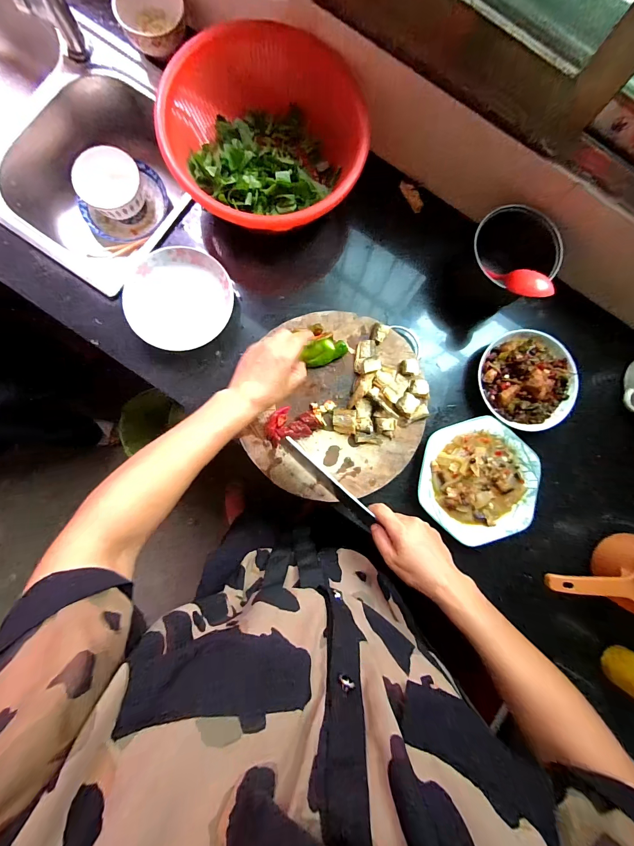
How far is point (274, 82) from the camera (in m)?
0.470
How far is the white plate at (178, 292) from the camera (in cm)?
53.7
